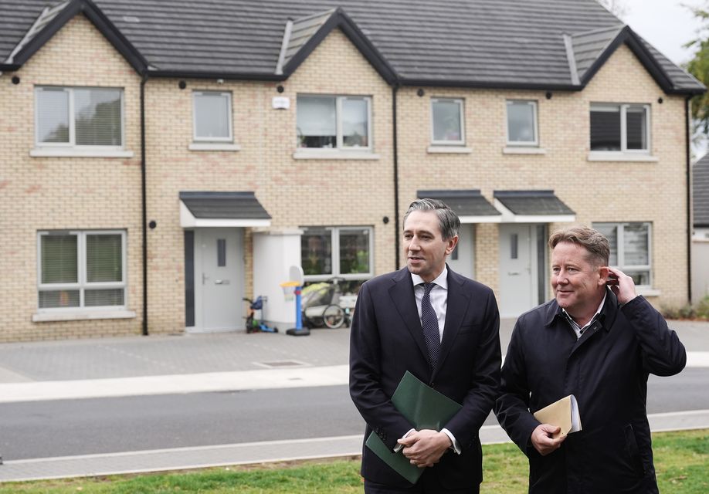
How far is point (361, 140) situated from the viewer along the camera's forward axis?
977 inches

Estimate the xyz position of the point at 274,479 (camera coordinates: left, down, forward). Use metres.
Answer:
(0.60, 1.74, 8.34)

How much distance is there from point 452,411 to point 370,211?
1985 cm

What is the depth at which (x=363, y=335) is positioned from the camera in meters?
5.07

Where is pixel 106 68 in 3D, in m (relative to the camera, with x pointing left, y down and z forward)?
(4.99, -3.59, 22.45)

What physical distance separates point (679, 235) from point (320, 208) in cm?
948

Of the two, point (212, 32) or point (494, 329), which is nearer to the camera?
point (494, 329)

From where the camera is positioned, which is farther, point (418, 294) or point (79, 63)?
point (79, 63)

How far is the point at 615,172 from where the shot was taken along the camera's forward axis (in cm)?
2697

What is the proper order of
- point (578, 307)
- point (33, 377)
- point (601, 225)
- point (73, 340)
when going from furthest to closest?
point (601, 225) → point (73, 340) → point (33, 377) → point (578, 307)

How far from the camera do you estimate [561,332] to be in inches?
192

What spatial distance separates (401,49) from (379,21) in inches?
46.0

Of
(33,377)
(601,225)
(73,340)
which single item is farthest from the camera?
(601,225)

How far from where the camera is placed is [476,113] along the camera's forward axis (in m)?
25.6

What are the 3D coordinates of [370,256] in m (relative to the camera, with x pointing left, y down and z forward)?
(-0.35, 0.22, 24.95)

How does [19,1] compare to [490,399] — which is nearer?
[490,399]

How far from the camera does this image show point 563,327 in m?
4.89

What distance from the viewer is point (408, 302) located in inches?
199

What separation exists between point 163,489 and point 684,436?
496 cm

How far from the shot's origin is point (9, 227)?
2175cm

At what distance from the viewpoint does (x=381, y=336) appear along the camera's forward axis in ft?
16.6

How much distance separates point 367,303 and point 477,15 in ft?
78.2

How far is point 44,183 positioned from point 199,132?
3407 mm
